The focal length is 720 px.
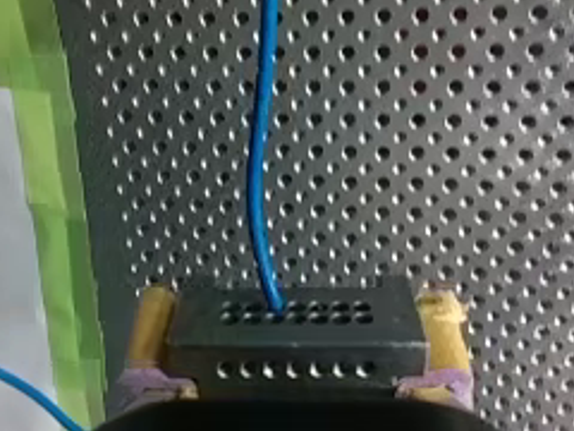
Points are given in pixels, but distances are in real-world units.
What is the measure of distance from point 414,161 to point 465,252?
67 millimetres

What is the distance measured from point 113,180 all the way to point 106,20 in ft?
0.34

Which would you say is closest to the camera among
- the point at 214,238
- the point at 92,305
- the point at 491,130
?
the point at 491,130

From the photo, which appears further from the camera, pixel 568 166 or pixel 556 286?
pixel 556 286

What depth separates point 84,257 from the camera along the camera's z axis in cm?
50.2

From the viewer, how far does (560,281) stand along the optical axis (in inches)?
17.21

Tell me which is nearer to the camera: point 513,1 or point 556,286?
point 513,1

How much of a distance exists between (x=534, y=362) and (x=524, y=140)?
0.15 meters

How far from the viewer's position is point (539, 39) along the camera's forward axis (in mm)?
379

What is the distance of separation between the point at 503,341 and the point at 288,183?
0.564 ft

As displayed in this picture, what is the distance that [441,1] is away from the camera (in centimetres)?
38.3

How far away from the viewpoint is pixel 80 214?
0.49 meters

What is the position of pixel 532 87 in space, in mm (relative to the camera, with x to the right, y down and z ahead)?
(134, -70, 393)

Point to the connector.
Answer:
(292, 343)

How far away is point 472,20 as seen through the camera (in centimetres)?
38.2

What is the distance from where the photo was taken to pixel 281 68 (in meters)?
0.41

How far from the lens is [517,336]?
0.46m

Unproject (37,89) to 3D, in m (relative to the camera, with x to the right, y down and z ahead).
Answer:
(-0.157, -0.079, 0.453)
